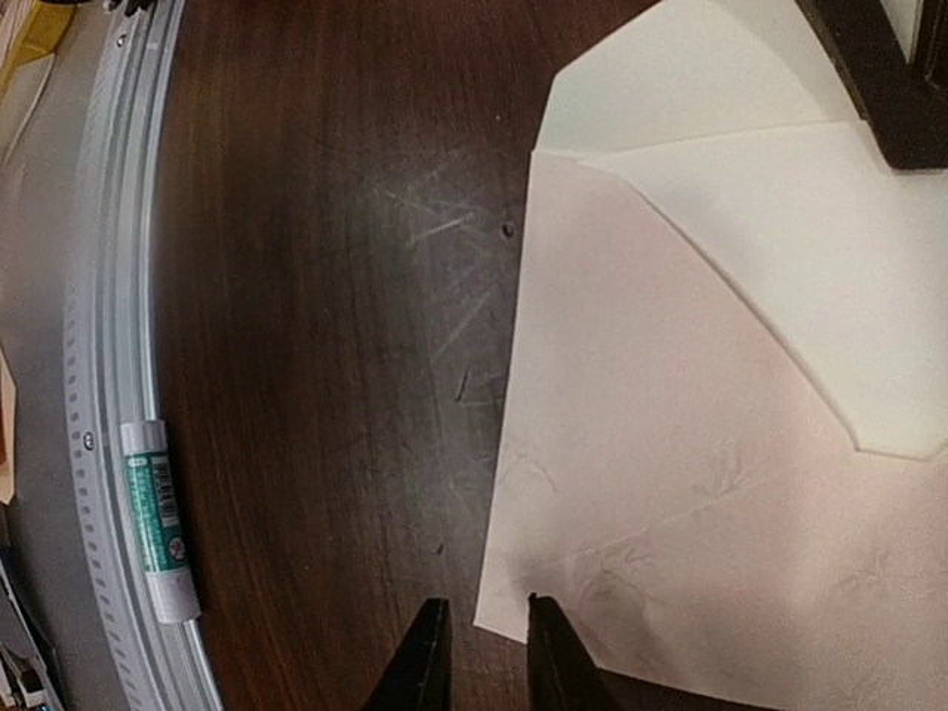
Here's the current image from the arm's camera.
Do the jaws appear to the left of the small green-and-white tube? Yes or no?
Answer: no
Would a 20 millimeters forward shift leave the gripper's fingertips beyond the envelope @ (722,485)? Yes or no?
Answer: yes
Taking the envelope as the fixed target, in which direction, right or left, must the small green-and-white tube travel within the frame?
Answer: right
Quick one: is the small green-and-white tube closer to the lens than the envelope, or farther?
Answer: farther
